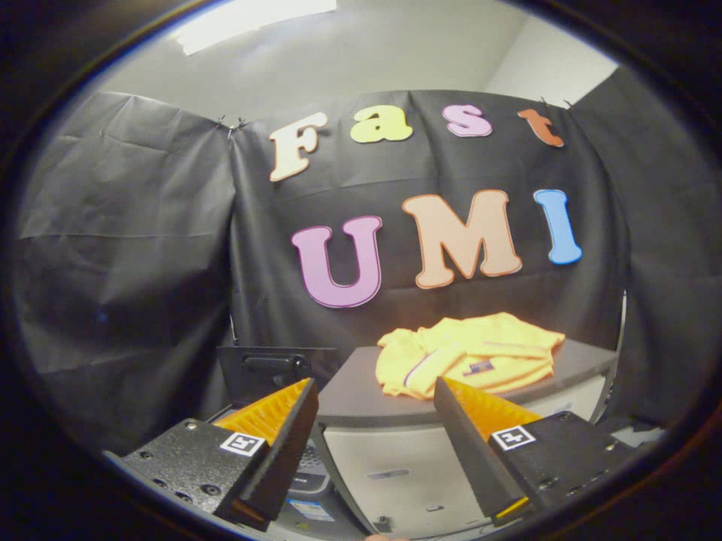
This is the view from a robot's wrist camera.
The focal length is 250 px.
### how far is it pixel (217, 343) to pixel (415, 285)
In centimetres, please. Leave out the unit.
70.6

### Checking: how far is pixel (217, 343) from my camera right now in centimetres? Leave out the unit.
72.3

### Which is closer to the camera if you compare pixel (183, 361) and pixel (423, 119)?
pixel (183, 361)

### Compute the depth of pixel (415, 285) in camera coordinates. In centimetres, please. Leave out the unit.
71.1

### Does pixel (499, 419) appear closer to the camera than pixel (433, 131) in this picture? Answer yes or no.
yes

### What is the distance between the camera and pixel (532, 270) in centimetres? Leave out the unit.
63.2

### Not the pixel distance, the real one: how far is pixel (532, 270) from pixel (183, 361) in centimetres? Leave out the unit.
113.9

